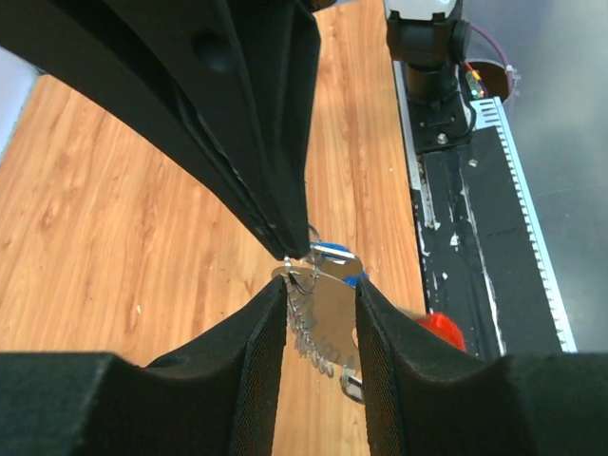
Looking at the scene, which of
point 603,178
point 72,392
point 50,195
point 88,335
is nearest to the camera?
point 72,392

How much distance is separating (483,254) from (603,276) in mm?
115

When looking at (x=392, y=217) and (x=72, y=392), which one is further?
(x=392, y=217)

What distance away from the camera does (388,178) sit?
0.518 meters

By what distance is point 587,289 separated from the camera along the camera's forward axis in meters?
0.394

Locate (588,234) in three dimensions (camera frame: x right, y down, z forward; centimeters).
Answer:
(30.1, 0.6, 41.8)

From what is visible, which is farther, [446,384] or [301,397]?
[301,397]

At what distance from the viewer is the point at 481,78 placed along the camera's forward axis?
55.5 cm

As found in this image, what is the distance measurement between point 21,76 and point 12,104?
7.2 centimetres

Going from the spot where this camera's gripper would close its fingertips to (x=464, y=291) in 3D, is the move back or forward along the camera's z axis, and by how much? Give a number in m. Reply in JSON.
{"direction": "forward", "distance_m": 0.278}

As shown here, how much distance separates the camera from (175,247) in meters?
0.557

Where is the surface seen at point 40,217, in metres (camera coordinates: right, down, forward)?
(-0.415, -0.017, 0.657)

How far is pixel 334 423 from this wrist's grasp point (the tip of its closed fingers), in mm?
307

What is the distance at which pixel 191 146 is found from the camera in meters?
0.105

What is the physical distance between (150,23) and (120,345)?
1.668ft

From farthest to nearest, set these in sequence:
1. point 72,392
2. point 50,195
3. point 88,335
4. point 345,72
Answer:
point 50,195
point 345,72
point 88,335
point 72,392

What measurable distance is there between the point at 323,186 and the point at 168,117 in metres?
0.445

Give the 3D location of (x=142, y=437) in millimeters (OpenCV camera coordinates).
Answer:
(-15, 20, 39)

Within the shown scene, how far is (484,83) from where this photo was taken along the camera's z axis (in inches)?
21.65

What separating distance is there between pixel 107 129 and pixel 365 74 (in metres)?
0.445

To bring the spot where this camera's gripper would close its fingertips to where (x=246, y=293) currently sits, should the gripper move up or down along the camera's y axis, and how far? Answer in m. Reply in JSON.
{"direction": "down", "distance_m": 0.058}

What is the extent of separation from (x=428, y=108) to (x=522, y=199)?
173mm

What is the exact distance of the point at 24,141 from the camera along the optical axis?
0.767 meters

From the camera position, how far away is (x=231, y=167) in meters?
0.112

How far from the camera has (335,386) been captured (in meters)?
0.417

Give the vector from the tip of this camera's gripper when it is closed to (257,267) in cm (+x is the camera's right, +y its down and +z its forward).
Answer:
(-6.1, 2.9, 35.9)

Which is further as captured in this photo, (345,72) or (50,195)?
(50,195)
